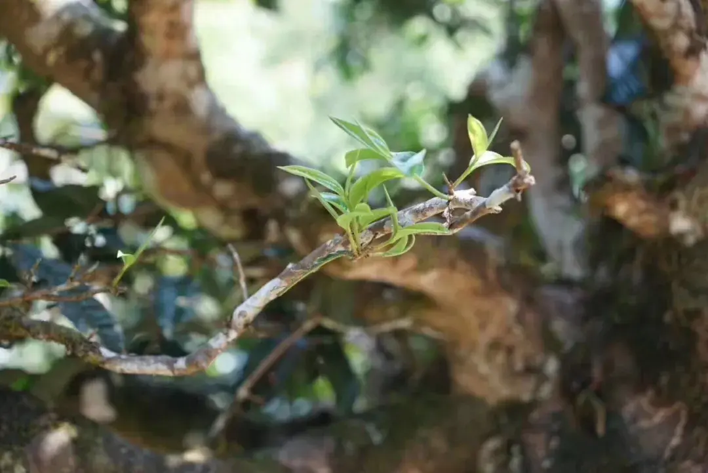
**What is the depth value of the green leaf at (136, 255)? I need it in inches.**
20.1 inches.

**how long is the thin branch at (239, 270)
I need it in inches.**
1.3 inches.

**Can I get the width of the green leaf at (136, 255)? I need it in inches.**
0.4 inches.

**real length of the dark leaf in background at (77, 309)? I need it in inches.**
4.3 inches.

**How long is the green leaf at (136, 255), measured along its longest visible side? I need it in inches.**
1.7 inches.

